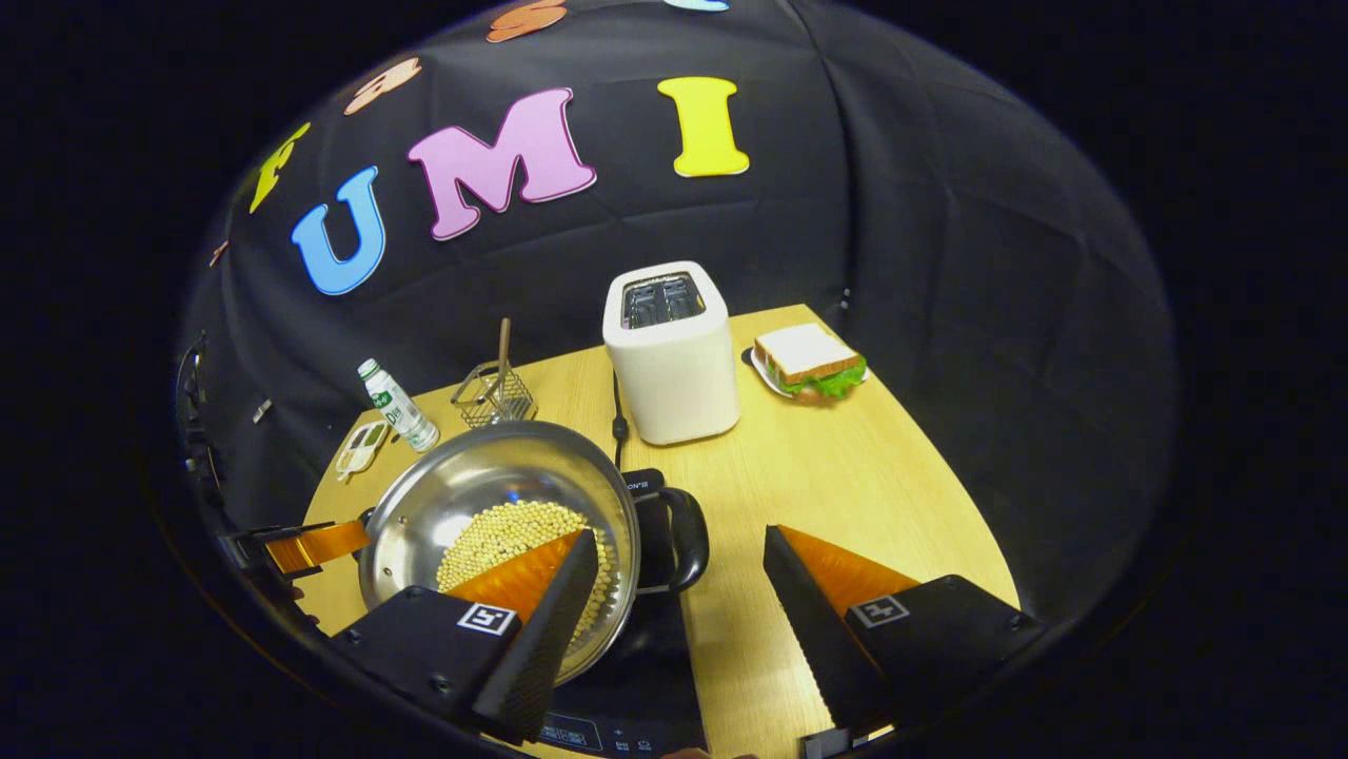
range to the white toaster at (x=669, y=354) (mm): 298
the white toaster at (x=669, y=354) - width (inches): 4.4
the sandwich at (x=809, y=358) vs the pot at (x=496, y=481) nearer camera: pot
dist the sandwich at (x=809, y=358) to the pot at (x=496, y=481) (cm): 36.3
